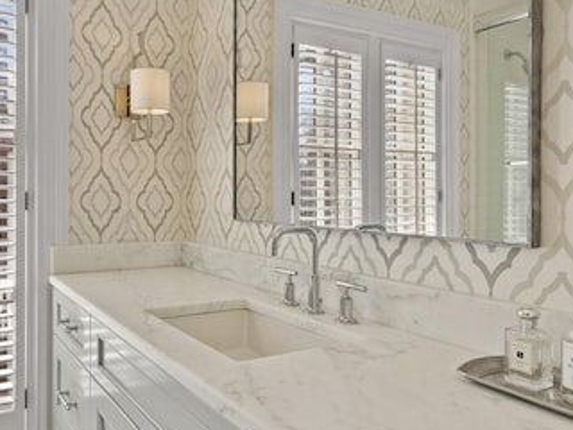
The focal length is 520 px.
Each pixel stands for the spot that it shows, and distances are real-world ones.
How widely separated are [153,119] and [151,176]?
0.25 m

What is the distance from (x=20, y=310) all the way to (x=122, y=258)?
0.45 metres

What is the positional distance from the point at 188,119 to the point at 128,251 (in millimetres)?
654

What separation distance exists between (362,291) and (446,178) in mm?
348

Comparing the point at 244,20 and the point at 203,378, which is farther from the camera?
the point at 244,20

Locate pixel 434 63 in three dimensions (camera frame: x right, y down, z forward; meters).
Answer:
(0.34, -0.37, 1.34)

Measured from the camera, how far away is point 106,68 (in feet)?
6.74

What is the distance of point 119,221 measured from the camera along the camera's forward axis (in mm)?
2113

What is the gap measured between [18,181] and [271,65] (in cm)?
104

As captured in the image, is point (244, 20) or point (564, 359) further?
point (244, 20)

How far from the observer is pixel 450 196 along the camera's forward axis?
131 cm

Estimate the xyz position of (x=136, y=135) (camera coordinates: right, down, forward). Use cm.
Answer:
(-64, -34, 215)

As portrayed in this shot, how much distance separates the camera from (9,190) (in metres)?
1.82

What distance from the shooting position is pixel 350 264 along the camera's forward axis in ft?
5.10

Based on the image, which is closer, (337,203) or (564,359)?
(564,359)

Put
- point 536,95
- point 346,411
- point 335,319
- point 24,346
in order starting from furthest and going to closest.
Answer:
point 24,346, point 335,319, point 536,95, point 346,411

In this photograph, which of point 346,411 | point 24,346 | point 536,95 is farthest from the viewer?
point 24,346

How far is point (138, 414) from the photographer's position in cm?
118

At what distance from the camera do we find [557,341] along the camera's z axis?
112 centimetres

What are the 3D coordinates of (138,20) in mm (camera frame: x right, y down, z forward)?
(-633, -835, 2132)

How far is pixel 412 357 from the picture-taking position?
3.86 feet

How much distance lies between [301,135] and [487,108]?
66 centimetres

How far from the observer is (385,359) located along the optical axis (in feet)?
3.79
